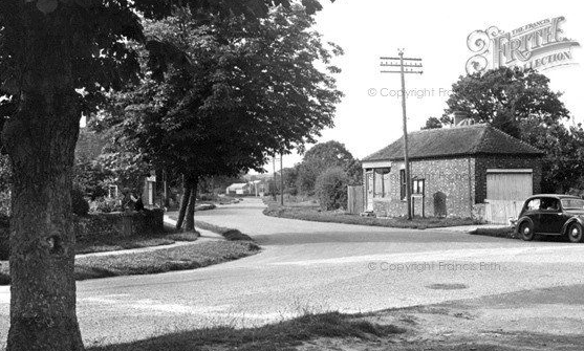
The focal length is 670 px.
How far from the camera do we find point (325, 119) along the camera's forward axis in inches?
999

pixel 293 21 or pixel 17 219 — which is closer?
pixel 17 219

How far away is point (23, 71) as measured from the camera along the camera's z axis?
4.94 meters

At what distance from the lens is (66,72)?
502cm

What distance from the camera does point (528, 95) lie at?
203 ft

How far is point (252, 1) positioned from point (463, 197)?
3129cm

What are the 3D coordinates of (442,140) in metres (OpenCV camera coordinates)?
(8.84, -2.03, 38.94)

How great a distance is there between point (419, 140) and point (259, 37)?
72.9ft

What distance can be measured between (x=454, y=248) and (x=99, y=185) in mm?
14860

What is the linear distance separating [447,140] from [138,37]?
112 ft

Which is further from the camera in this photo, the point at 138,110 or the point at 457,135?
the point at 457,135

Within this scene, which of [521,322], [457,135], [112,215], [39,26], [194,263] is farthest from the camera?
[457,135]

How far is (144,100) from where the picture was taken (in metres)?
23.5

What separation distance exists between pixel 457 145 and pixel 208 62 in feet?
62.7

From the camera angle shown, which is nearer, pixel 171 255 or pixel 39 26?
pixel 39 26

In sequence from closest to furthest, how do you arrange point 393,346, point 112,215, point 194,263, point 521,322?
point 393,346 → point 521,322 → point 194,263 → point 112,215

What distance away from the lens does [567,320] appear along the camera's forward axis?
326 inches

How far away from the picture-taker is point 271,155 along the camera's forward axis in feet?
83.2

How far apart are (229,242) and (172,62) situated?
15938 mm

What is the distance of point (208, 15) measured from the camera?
611cm

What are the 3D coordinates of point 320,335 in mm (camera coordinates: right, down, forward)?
(286, 1621, 6723)

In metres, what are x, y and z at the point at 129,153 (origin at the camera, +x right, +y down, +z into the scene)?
(-6.15, -0.83, 25.21)

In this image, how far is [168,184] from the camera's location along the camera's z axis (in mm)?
53226
